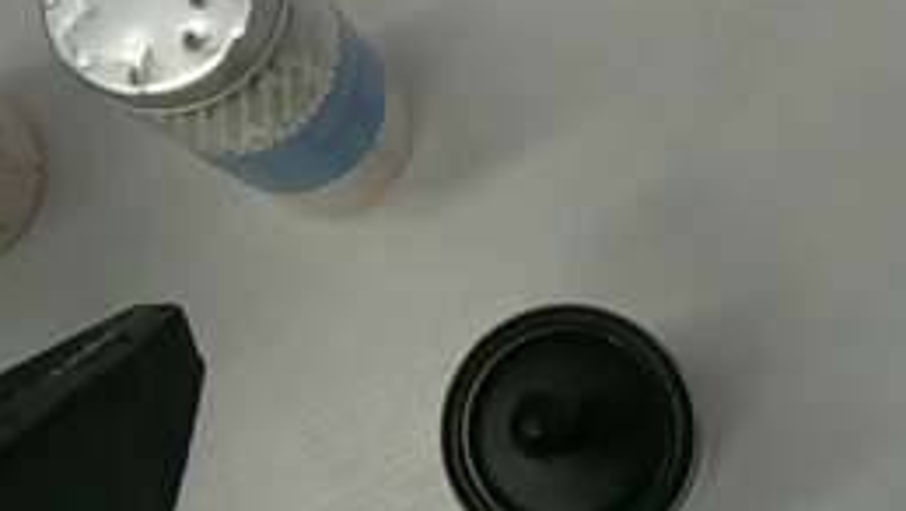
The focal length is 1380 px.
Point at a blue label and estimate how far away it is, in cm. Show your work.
Pixel: (334, 141)
Opposite edges: (262, 186), (377, 59)
Apparent size = √((377 − 262)² + (186 − 59)²) = 171 px
Actual size ≈ 5.1 cm
Depth = focal length × actual size ÷ apparent size = 1380 × 5.1 ÷ 171 = 41.2 cm
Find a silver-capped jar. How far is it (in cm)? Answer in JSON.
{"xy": [176, 8], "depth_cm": 32.2}
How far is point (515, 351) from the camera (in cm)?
33.0
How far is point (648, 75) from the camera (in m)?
0.46
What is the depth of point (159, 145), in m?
0.47
